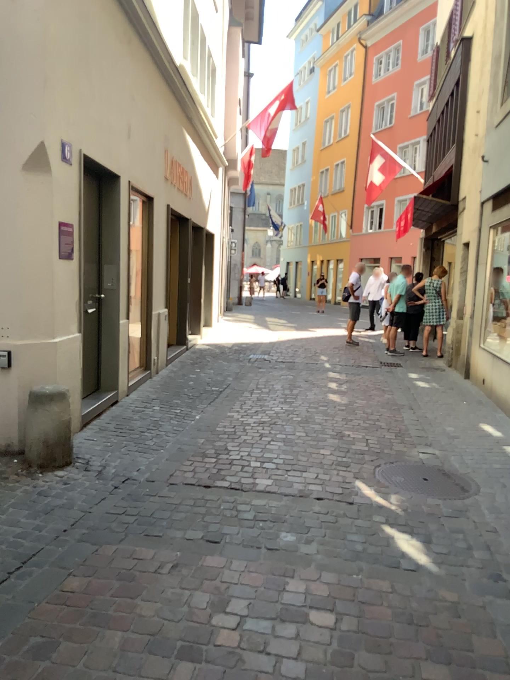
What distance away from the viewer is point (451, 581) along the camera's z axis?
107 inches

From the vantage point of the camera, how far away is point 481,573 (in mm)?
2805

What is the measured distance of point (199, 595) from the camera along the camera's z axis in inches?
96.2

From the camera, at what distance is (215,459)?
167 inches

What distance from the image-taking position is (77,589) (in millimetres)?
2457

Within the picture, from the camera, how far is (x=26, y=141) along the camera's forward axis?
13.0ft

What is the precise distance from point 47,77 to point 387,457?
382cm

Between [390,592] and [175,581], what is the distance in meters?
0.98

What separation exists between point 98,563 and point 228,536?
0.69 metres

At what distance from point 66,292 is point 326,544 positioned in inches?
108

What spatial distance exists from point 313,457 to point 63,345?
2131 mm

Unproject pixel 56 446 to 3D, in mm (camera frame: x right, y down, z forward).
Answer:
(-1402, 758, 3941)

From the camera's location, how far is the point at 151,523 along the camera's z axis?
3156 mm

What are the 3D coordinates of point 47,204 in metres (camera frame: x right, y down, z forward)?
(-1.52, -0.97, 4.11)

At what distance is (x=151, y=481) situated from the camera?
149 inches

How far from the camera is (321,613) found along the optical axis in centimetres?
235

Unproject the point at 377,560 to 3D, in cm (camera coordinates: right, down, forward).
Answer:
(61, 113, 286)
